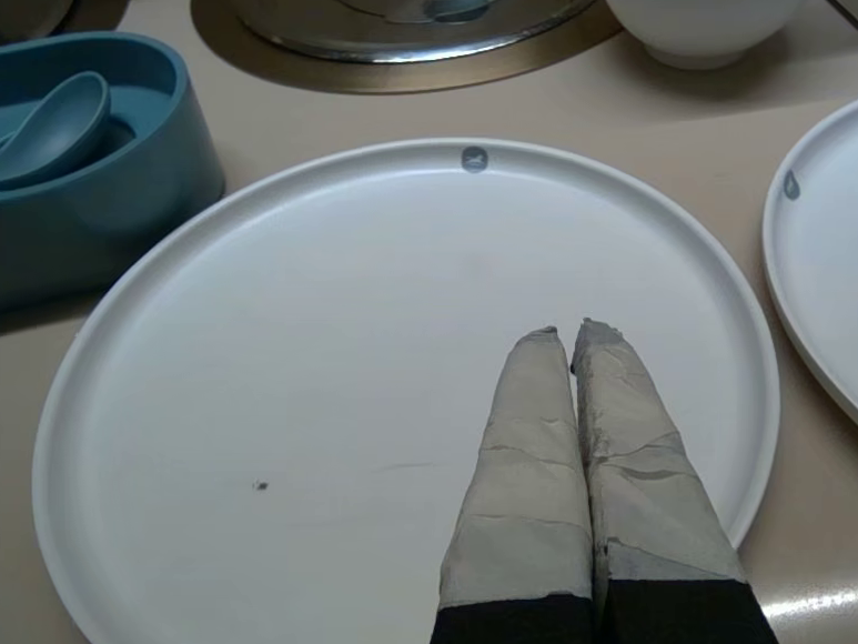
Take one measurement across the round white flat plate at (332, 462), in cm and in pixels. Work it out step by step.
Actual span ≈ 23.7 cm
Edges: (74, 622), (707, 232)
Span in the image = √((707 - 74)² + (622 - 232)²) = 743 px
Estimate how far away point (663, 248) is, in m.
0.273
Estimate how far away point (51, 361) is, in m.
0.281
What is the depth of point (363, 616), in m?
0.201
